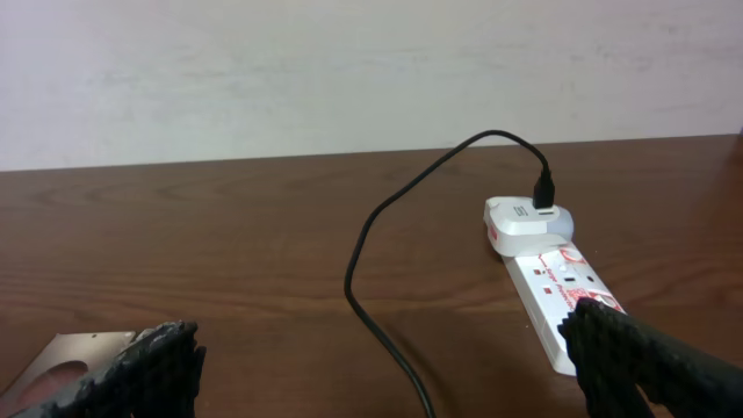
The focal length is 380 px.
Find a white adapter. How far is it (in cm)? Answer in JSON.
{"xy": [555, 279], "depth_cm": 30.5}
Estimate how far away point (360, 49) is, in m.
0.536
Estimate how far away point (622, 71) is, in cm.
53.7
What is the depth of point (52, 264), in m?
0.406
